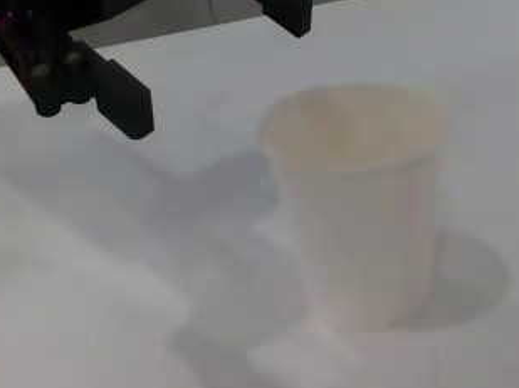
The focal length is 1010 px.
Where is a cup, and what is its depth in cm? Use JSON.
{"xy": [358, 194], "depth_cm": 37.5}
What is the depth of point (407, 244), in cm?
40.1
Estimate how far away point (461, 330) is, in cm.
41.7
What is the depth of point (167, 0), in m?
1.785
